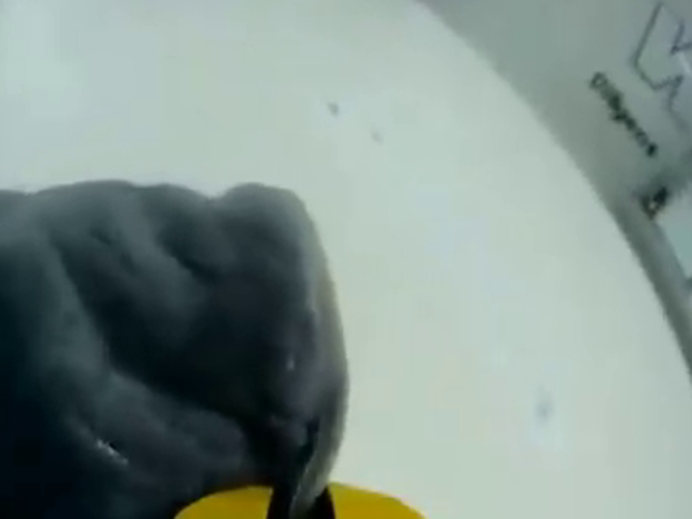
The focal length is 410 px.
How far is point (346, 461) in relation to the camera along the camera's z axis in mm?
131

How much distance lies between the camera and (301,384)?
3.86 inches

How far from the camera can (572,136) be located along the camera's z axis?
2043mm

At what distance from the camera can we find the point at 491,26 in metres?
2.059

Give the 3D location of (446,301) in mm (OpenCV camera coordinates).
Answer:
(53, 21, 211)

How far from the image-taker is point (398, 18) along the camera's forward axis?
1.770 feet

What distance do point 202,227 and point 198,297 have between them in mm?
20

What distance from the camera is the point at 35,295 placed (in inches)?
3.05

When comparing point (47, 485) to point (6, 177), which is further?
point (6, 177)

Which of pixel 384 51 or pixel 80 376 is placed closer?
pixel 80 376

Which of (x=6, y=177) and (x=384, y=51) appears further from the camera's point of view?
(x=384, y=51)

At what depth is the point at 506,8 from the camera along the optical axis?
76.94 inches

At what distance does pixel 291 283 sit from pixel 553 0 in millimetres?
2570

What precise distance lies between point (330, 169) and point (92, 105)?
4.97 inches

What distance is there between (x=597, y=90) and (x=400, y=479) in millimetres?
2473

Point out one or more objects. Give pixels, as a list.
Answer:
- wall lettering (669, 59)

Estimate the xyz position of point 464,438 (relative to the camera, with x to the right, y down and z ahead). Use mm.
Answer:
(56, 79, 168)

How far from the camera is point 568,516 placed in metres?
0.183
